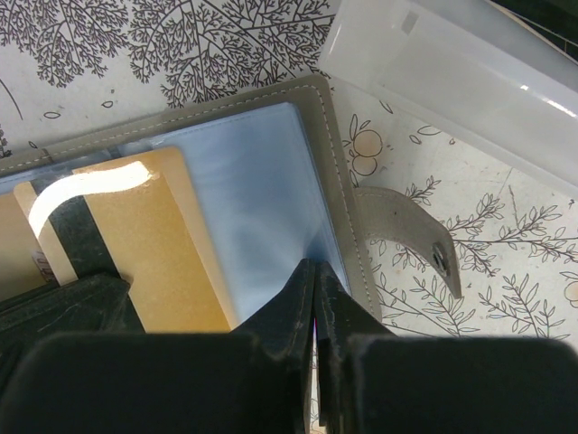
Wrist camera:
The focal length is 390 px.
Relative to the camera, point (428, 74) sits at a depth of 3.4 inches.
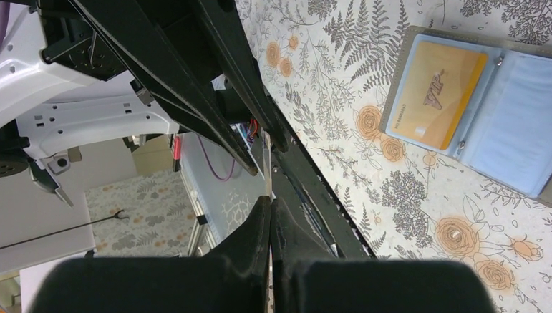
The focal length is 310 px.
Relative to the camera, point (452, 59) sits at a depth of 10.0 inches.
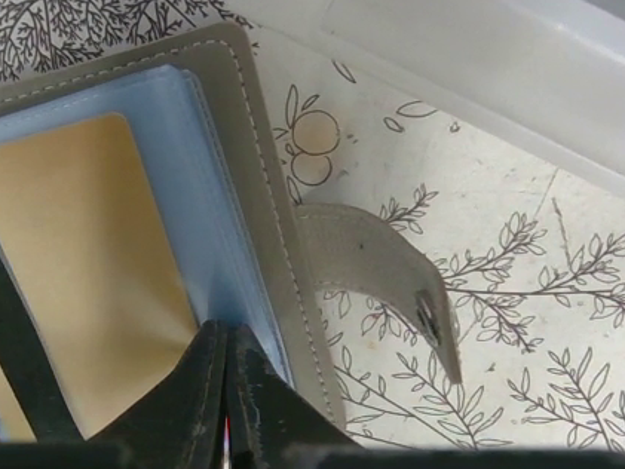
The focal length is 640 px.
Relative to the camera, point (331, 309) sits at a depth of 6.0 inches.
